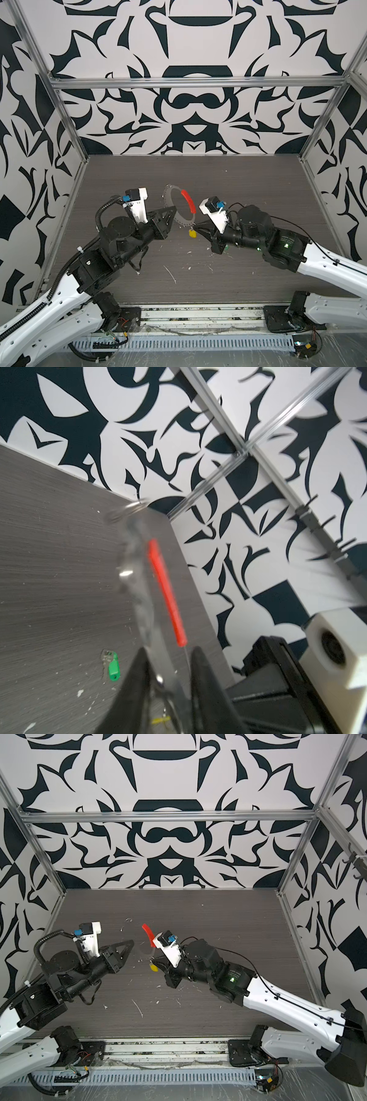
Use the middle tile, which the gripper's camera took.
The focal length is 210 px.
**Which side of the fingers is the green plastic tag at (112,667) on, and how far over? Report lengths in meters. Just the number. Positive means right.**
-0.106

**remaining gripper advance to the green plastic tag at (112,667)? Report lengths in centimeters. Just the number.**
19.4

